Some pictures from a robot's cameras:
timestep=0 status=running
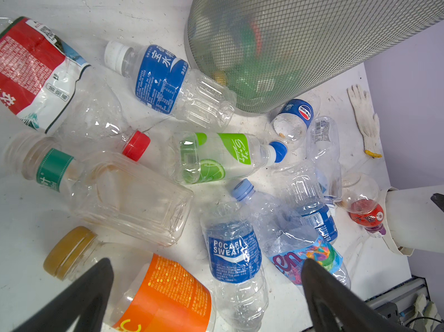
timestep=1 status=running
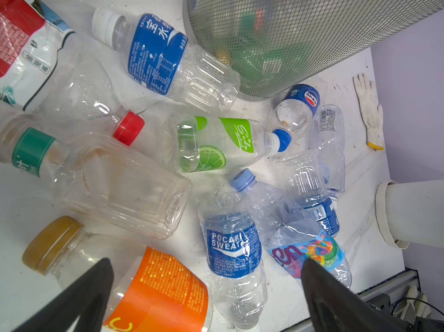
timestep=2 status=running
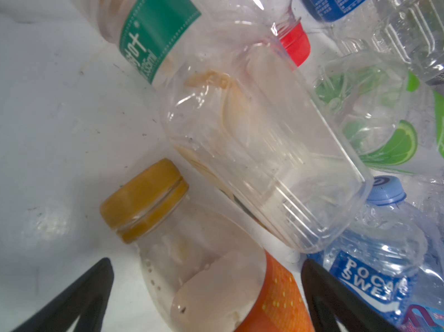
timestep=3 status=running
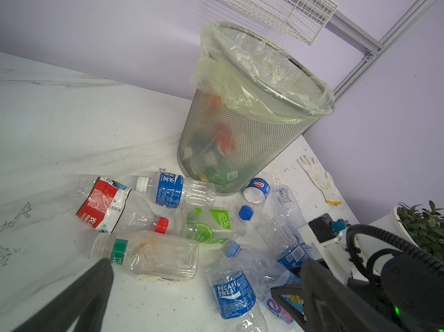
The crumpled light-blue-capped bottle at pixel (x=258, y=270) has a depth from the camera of 41 cm.
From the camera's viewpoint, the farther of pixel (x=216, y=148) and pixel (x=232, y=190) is pixel (x=232, y=190).
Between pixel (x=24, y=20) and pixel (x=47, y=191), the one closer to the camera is pixel (x=47, y=191).
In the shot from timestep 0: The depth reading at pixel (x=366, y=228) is 45 cm.
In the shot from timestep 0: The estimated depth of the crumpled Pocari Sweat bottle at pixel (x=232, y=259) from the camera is 21 cm.
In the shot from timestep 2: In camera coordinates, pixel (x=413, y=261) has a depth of 13 cm.
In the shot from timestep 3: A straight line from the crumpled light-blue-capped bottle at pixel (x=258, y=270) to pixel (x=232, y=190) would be 17 cm long.
